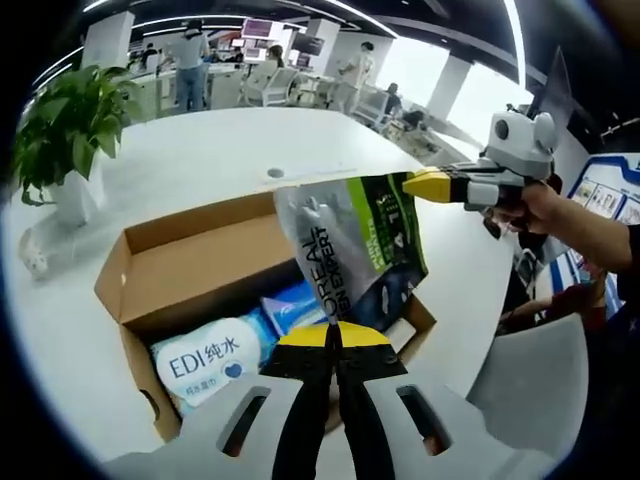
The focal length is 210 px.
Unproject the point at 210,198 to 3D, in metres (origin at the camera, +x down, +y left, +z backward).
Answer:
(-0.064, 0.228, -0.360)

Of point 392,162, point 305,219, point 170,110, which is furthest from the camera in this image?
point 170,110

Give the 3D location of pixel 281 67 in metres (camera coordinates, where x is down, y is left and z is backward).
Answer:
(-1.989, 0.578, -1.958)

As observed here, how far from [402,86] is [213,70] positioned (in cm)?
426.1

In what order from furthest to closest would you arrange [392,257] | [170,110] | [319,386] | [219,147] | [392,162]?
[170,110]
[392,162]
[219,147]
[392,257]
[319,386]

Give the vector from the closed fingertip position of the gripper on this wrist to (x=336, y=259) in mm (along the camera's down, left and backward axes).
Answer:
(-34, -7, -3)

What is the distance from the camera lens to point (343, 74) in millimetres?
2777

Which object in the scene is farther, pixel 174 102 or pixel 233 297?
pixel 174 102

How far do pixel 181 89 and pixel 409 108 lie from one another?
436.3 centimetres

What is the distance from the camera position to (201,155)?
1.480 feet

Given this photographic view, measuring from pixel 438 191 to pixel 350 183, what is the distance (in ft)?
0.31

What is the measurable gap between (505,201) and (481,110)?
5024 mm

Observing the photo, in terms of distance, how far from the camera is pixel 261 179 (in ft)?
1.46

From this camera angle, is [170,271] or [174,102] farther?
[174,102]

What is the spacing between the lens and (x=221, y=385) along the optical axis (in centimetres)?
12.8

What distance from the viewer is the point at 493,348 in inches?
11.19

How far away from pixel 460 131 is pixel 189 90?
15.963 feet

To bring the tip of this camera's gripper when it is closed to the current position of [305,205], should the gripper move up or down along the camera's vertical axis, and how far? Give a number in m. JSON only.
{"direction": "up", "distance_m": 0.065}

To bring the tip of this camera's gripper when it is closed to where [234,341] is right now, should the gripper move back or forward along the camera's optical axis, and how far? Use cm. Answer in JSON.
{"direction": "forward", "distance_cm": 3.6}

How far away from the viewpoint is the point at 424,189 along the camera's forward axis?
185 millimetres

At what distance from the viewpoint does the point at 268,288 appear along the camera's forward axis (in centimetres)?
21.9

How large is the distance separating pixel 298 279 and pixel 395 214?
13.4 centimetres

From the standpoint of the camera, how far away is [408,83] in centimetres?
399.3

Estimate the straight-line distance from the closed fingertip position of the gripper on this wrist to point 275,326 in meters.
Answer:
0.10

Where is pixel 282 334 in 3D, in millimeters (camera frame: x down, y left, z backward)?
(103, 47, -192)

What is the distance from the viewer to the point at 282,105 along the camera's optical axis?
7.916ft

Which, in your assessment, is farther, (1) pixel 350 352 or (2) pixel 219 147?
(2) pixel 219 147
